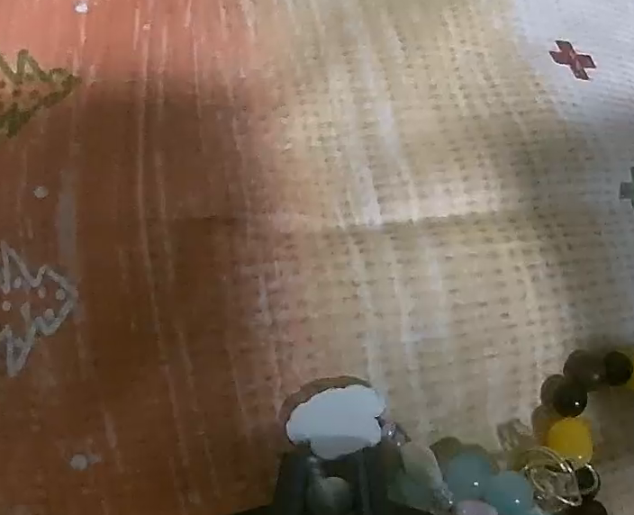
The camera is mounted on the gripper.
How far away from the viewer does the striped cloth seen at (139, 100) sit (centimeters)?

Roughly 14.5 centimeters

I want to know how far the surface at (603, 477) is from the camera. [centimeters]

Roughly 12.5 centimeters

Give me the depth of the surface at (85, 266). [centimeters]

Roughly 12.3 centimeters

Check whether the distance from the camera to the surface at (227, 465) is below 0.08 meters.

No

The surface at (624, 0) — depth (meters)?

Roughly 0.210 meters

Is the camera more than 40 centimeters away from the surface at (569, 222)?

No

